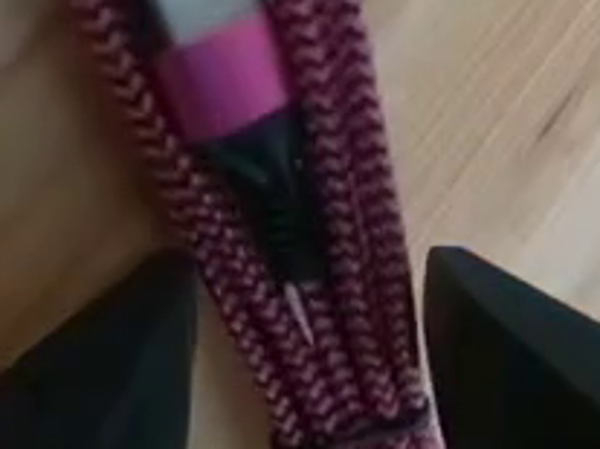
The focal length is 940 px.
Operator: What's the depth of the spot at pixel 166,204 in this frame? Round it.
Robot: Around 0.10 m.
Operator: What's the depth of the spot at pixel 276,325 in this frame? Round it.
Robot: Around 0.10 m.
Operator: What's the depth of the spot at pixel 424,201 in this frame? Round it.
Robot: Around 0.13 m.
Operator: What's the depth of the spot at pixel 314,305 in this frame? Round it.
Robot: Around 0.10 m.
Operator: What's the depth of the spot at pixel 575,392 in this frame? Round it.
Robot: Around 0.07 m.
